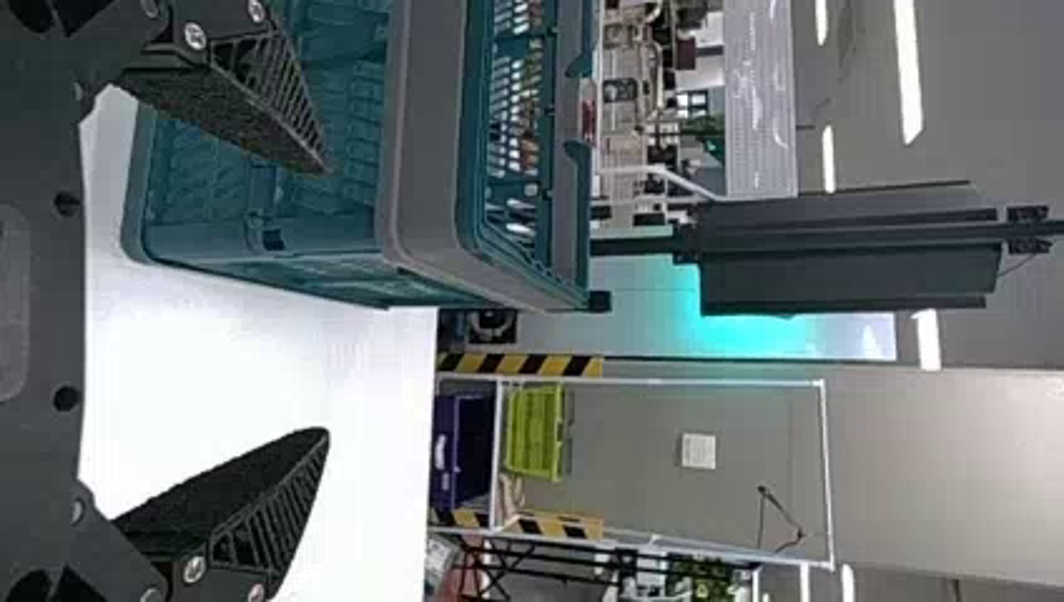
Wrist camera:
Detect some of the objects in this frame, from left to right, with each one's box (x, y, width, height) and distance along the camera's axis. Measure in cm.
- teal plastic crate: [123, 0, 467, 309], 34.2 cm
- yellow-green plastic crate: [504, 386, 61, 96], 193.0 cm
- white pegboard: [725, 0, 73, 201], 166.2 cm

